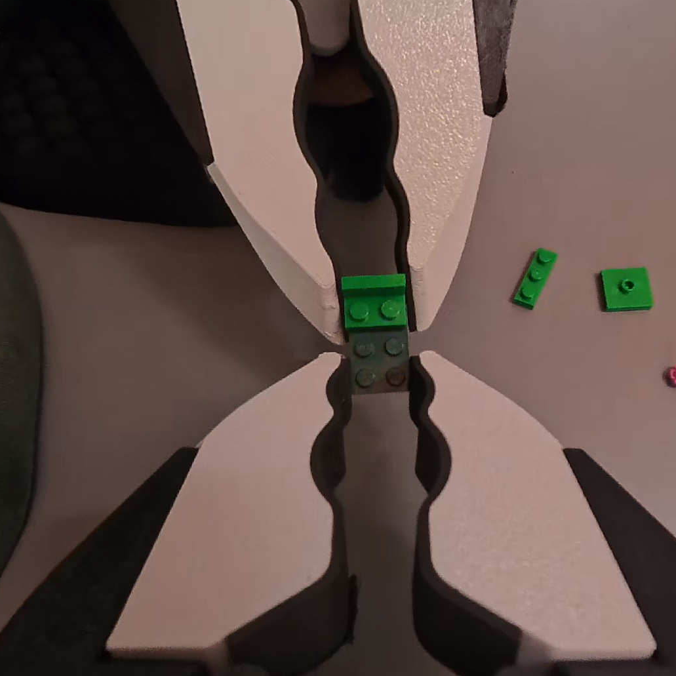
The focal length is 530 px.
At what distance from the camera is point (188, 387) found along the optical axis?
208 mm

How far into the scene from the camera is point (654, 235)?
0.643 feet

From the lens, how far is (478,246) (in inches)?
8.24

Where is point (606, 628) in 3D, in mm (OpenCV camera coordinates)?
(33, 36, 59)

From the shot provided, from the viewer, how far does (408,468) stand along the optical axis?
6.97 inches

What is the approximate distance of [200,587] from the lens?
0.069 meters

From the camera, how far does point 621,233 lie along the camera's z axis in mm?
199

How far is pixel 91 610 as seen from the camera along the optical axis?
0.067 meters

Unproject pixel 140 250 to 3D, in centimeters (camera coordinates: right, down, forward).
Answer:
(-8.3, -3.5, 24.1)

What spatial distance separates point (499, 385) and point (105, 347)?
0.157 metres

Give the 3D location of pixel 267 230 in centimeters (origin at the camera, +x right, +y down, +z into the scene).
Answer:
(-1.7, -2.6, 13.7)

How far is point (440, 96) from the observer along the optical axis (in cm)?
13.1

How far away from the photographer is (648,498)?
0.157 meters
